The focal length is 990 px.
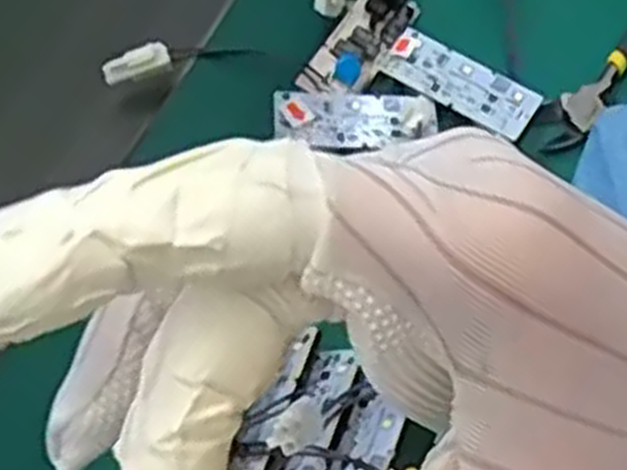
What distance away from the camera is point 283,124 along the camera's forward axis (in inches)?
15.32

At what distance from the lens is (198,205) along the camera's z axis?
0.14 metres

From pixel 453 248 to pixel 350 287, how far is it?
0.02m

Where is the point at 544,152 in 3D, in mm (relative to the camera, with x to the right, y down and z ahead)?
(94, -34, 397)

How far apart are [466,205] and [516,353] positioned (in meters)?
0.02

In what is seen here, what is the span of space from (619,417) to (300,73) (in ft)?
0.89

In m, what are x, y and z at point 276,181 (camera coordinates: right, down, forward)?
(-0.005, -0.007, 0.139)

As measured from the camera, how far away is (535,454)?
149mm

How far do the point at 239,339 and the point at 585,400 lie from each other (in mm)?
55

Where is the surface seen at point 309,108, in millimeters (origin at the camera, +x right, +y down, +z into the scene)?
(-1, -49, 393)

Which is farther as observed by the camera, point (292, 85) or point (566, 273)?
point (292, 85)

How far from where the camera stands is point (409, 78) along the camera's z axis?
0.40m

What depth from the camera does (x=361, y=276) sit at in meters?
0.14

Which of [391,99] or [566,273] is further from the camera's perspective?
[391,99]

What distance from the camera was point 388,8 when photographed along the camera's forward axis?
0.42 m

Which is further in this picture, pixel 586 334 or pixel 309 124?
pixel 309 124

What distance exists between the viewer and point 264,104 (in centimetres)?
39.3

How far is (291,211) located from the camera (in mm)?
139

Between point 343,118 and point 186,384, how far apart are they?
0.25 meters

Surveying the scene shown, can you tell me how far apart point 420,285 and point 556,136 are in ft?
0.89

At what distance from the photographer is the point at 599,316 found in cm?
14.4
